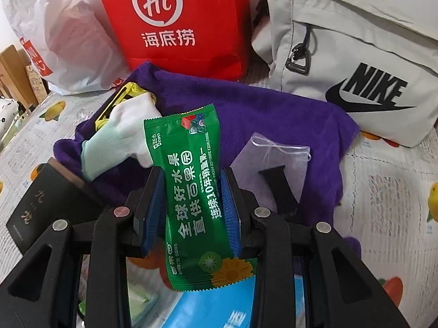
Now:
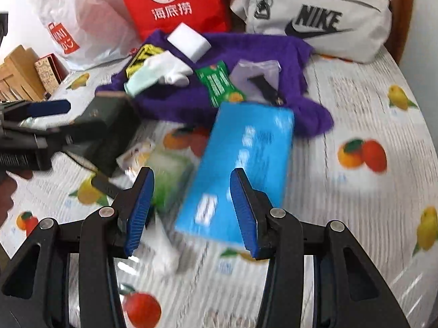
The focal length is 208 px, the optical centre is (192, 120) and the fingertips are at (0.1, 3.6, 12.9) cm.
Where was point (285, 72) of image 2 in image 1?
[317, 166]
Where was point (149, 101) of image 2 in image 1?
[112, 189]
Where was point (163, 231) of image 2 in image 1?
out of view
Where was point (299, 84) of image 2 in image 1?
[334, 192]
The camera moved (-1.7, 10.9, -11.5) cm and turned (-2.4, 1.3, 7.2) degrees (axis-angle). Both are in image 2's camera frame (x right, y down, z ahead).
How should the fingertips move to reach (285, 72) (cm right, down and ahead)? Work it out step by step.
In image 1: (317, 166)
Lens distortion: too large to triangulate
Depth ≈ 31.6 cm
Right of the camera ≈ 15.6 cm
Down from the camera ≈ -8.0 cm
From the fingertips = (right, down, depth) - fingertips = (15.6, -8.0, 31.6) - (0.1, 3.6, 12.9) = (15.5, -11.6, 18.7) cm
Between the fingers? no
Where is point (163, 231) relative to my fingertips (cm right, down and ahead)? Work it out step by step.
In image 1: out of view, so can't triangulate
Depth ≈ 20.2 cm
Right of the camera ≈ -3.2 cm
Down from the camera ≈ 12.2 cm
From the fingertips = (right, down, depth) - fingertips = (-3.2, 12.2, 20.2) - (0.1, 3.6, 12.9) = (-3.3, 8.6, 7.3) cm
Between the fingers? no
